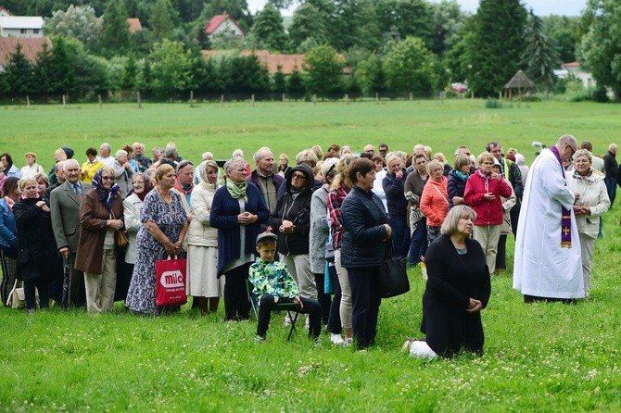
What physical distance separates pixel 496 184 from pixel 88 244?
21.0 feet

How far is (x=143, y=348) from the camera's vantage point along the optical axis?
10.1 m

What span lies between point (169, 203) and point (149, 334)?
90.5 inches

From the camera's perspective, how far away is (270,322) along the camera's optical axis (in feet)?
38.8

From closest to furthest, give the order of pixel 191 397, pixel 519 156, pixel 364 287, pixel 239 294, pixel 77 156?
pixel 191 397 → pixel 364 287 → pixel 239 294 → pixel 519 156 → pixel 77 156

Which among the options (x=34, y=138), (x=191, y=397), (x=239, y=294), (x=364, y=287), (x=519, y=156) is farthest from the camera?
(x=34, y=138)

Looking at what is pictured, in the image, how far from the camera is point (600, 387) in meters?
8.35

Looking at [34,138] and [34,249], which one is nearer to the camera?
[34,249]

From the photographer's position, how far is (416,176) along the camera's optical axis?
16.2 m

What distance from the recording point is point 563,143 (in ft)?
42.9

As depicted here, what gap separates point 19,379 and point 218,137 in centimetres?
4033

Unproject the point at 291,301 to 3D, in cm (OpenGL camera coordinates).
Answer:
(-21, -104, -1038)

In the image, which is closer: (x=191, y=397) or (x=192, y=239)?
(x=191, y=397)

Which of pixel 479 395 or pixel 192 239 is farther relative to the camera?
pixel 192 239

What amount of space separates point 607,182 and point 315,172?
12.4 metres

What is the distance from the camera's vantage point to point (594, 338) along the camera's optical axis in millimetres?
10391

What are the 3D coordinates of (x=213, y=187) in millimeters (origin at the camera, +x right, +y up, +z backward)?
(-1297, 255, -12703)

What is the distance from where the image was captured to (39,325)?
11.9 metres

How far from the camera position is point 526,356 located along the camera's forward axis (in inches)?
379

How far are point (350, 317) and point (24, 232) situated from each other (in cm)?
559

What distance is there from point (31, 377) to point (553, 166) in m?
7.56

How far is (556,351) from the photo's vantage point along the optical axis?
32.2ft

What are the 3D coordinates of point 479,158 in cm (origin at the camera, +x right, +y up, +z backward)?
(270, 76, -1514)
